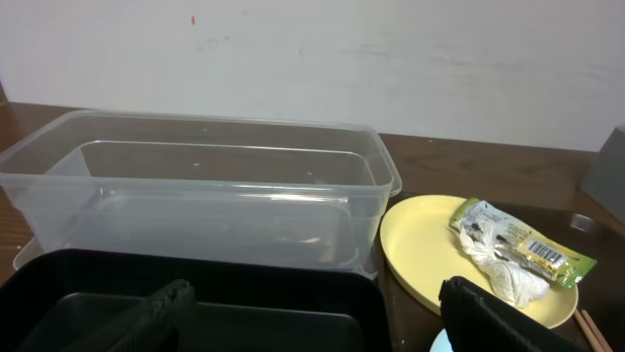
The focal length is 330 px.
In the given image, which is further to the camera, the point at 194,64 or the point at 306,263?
the point at 194,64

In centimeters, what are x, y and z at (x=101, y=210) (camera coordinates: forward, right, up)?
(25.8, -16.5, -2.7)

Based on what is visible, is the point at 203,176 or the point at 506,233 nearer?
the point at 506,233

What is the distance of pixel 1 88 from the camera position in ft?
1.887

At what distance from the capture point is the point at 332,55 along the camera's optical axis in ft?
1.767

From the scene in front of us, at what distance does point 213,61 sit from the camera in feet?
1.793

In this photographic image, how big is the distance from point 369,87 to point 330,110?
0.077m

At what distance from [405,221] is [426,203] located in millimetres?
44

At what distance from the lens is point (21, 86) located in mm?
572

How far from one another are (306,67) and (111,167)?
1.072 feet

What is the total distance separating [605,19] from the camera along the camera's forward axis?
1.661ft

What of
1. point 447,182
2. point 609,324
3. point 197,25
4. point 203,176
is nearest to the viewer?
point 609,324

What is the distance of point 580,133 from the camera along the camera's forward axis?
0.604 m

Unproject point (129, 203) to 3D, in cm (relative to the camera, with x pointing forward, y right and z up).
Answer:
(25.7, -14.3, -2.1)

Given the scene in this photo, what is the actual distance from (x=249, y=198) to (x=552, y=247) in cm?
29.2

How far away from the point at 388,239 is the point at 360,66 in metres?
0.323

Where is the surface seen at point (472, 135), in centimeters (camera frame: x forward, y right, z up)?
(60.8, 29.9, 7.6)

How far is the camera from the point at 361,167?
36.7 centimetres

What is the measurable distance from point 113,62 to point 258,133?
35.0 centimetres

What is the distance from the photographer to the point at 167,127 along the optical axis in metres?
0.370

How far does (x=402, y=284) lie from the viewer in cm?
29.4

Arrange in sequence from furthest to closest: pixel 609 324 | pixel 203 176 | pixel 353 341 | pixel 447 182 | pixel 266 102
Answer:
pixel 266 102 > pixel 447 182 > pixel 203 176 > pixel 609 324 > pixel 353 341

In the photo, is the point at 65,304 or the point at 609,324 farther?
the point at 609,324
